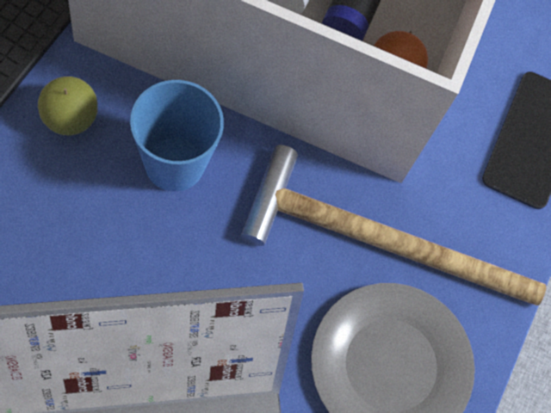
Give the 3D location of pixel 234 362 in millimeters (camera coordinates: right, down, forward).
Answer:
(-38, 144, 928)

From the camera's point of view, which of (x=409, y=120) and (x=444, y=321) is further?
(x=444, y=321)

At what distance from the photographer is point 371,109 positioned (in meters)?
0.999

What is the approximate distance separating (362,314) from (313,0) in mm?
340

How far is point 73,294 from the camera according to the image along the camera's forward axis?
1029 millimetres

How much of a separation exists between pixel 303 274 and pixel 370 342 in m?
0.101

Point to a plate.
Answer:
(392, 354)

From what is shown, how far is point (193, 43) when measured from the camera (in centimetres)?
102.6

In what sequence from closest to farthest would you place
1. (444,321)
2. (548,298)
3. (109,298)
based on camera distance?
(109,298), (444,321), (548,298)

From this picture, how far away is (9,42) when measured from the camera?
1101 mm

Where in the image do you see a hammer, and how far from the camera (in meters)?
[372, 232], 1.065 meters

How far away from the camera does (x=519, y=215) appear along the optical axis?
3.673ft

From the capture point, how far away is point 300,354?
3.397 ft

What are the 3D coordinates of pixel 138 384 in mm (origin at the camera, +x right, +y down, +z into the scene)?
(-128, 166, 939)

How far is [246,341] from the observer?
892mm

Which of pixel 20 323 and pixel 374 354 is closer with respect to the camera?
pixel 20 323

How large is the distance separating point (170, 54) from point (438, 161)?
322 mm

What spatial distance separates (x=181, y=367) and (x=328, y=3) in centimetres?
42.9

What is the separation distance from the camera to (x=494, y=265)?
1.075 meters
